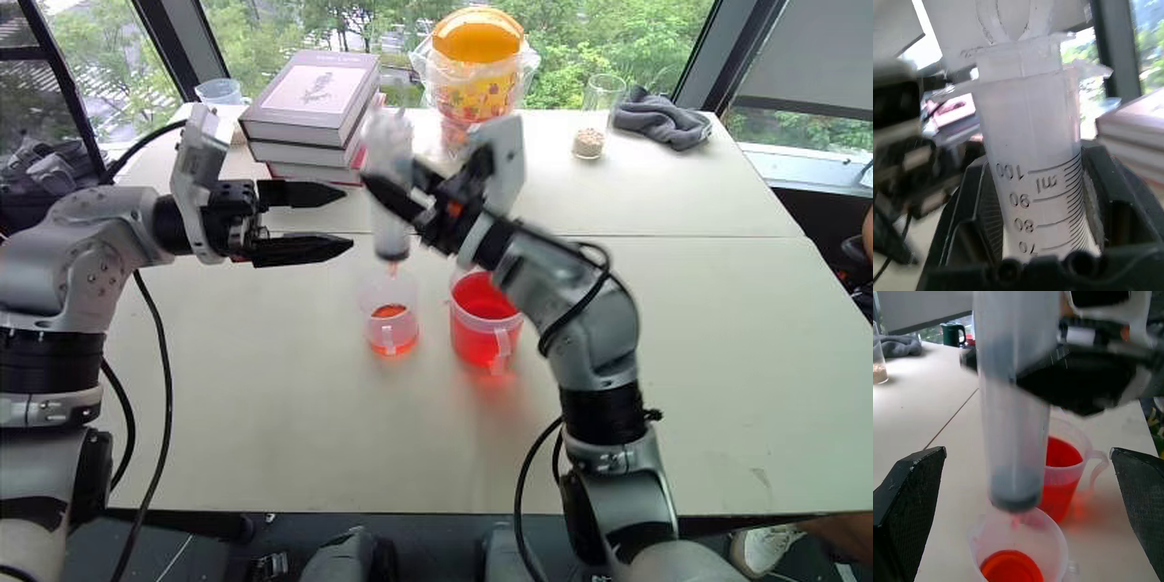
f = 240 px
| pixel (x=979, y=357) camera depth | 5 inches. |
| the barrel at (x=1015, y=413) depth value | 5 inches. |
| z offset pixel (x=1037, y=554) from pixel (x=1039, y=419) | 4 inches. |
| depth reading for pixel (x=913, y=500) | 3 inches. |
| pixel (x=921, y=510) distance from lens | 3 inches. |
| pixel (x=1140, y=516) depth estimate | 3 inches. |
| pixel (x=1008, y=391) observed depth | 5 inches. |
